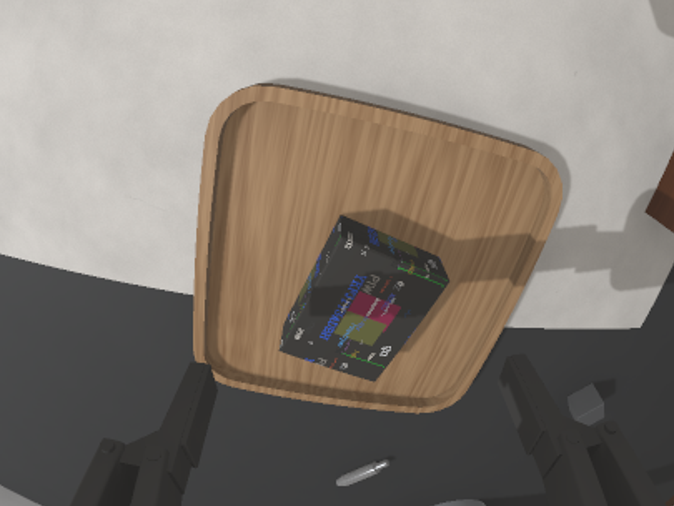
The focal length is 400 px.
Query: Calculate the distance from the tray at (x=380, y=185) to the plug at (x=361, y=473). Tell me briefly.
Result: Measured point to point, the tray at (x=380, y=185) and the plug at (x=361, y=473) are 226 mm apart.
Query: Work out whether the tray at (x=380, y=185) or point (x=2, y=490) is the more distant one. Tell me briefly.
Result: For the tray at (x=380, y=185) versus point (x=2, y=490), the deeper object is point (x=2, y=490).
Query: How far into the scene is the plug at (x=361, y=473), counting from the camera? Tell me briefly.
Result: The depth of the plug at (x=361, y=473) is 274 mm.
